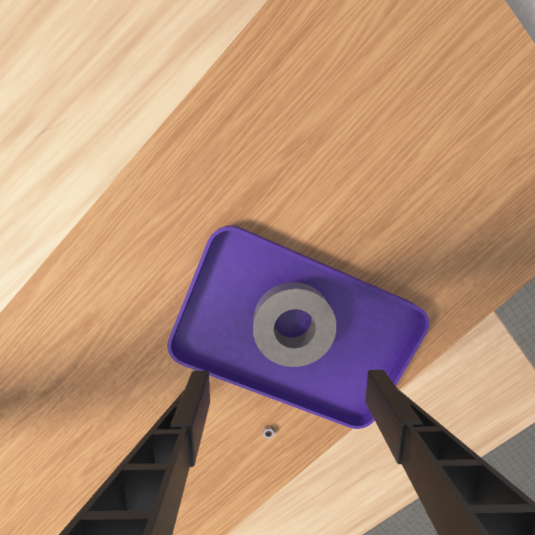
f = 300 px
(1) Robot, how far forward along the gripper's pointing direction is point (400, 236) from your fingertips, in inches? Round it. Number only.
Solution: 4
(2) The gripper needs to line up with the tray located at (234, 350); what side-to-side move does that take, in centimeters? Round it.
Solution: left: 4
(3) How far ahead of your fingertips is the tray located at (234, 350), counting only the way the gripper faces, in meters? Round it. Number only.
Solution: 0.10
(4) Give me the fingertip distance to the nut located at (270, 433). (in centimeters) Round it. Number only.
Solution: 15
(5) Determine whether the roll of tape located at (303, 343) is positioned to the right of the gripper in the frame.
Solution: yes
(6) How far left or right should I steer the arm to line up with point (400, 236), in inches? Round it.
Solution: right: 4
